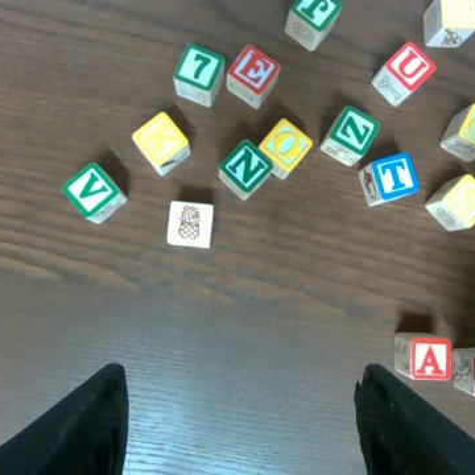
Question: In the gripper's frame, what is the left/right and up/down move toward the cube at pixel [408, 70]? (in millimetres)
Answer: 128 mm right; 44 mm up

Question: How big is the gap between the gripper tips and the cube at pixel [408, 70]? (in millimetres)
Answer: roughly 306 mm

